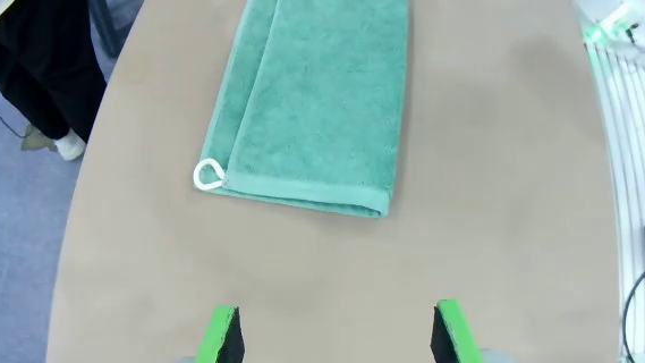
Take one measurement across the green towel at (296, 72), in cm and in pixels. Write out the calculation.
True size ≈ 19.0 cm
Edges: (228, 62), (403, 90)
Size in pixels = √((403 − 228)² + (90 − 62)²) = 177 px
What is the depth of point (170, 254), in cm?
35.4
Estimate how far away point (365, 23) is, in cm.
44.6
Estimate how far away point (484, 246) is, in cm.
38.5
